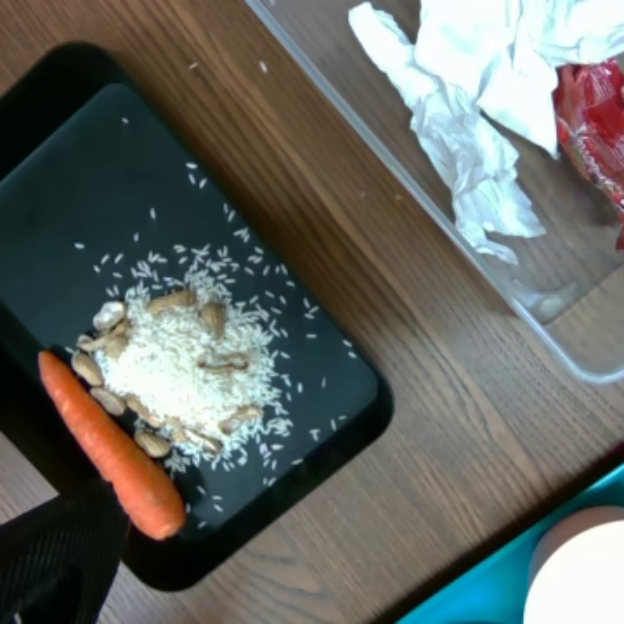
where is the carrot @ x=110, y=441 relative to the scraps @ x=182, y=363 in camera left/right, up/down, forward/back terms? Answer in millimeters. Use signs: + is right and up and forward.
(-44, -46, +2)
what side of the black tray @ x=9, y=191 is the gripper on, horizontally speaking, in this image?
right
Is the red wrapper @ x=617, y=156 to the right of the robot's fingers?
yes
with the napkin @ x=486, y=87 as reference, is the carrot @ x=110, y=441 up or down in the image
down
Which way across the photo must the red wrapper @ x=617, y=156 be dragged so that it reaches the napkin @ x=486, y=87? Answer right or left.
left
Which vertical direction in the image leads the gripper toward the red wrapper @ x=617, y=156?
up
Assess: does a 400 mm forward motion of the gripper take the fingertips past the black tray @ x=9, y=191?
yes
